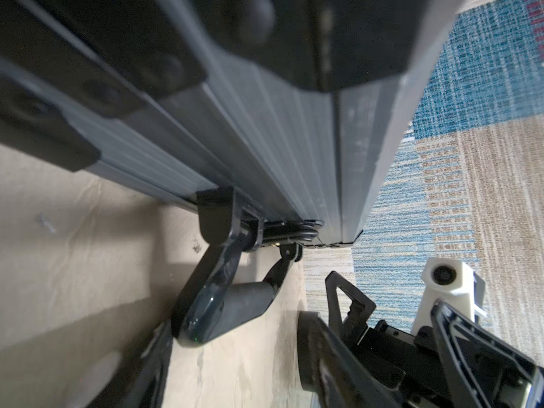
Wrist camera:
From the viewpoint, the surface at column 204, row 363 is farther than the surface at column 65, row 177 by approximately 6.1 centimeters.
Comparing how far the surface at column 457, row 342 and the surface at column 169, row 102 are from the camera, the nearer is the surface at column 169, row 102.
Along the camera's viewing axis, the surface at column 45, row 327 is 5.3 centimeters out.
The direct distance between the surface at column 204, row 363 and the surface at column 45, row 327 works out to 8.7 centimeters.
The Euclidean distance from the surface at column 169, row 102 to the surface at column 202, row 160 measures 2.0 centimeters.
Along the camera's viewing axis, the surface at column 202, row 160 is 6.0 centimeters out.
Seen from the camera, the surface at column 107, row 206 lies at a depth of 7.4 centimeters.
